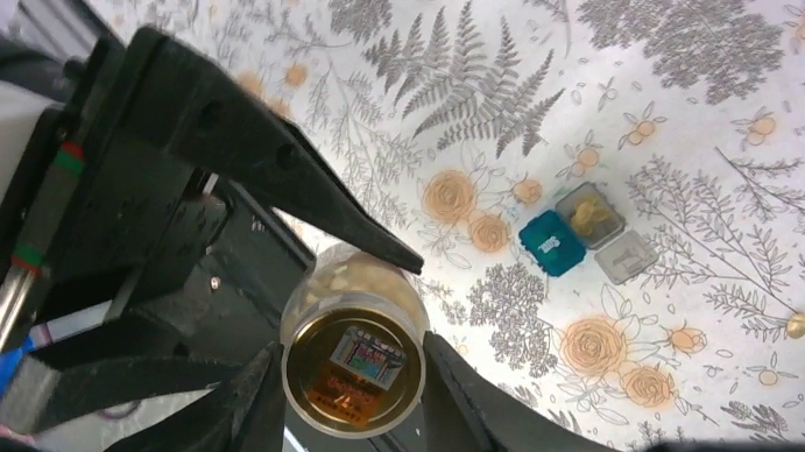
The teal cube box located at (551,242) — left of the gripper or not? No.
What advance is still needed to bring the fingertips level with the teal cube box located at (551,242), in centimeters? ~15.1 centimeters.
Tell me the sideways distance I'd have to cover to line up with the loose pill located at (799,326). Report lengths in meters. 0.258 meters right.
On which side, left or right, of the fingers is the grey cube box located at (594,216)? Right.
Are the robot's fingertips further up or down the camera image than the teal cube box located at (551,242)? Down.
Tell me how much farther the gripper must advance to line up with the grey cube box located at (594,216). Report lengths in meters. ~0.153 meters.
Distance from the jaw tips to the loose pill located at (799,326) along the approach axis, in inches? ~3.4 inches.
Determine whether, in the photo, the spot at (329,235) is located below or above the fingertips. Above.
